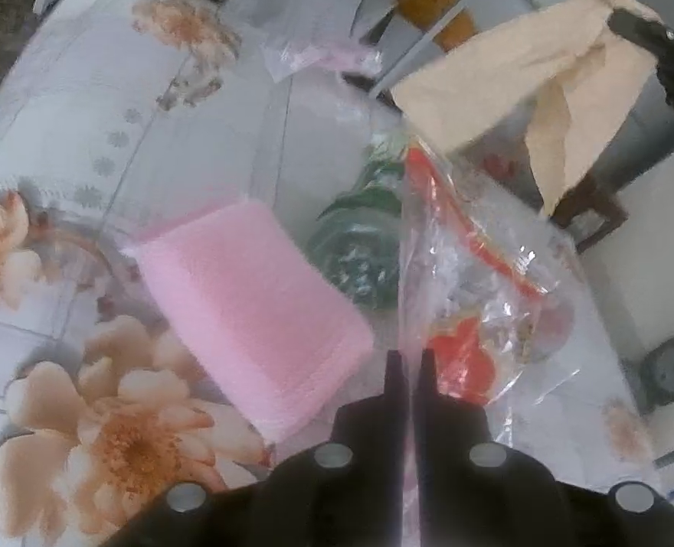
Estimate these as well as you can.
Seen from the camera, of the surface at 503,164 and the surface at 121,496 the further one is the surface at 503,164.
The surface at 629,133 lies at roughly 216.3 cm from the camera.
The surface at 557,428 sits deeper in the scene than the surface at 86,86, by 9.9 cm.
